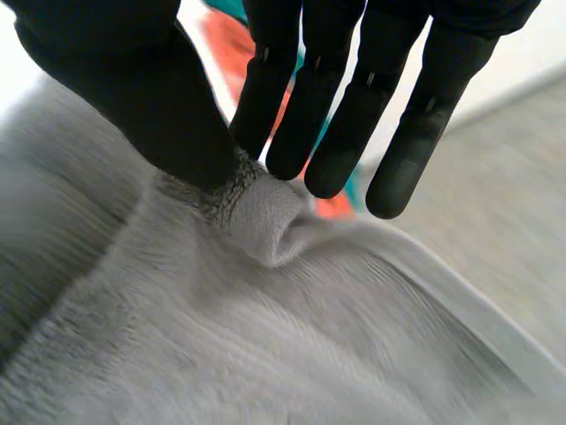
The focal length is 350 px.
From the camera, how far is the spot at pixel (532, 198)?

64.4 centimetres

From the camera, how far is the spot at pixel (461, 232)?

68.8 centimetres

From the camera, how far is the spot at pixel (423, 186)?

78.4 centimetres

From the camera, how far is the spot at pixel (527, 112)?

73.4 centimetres

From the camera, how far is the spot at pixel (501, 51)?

76.0 centimetres

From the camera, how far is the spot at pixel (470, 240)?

67.1 centimetres

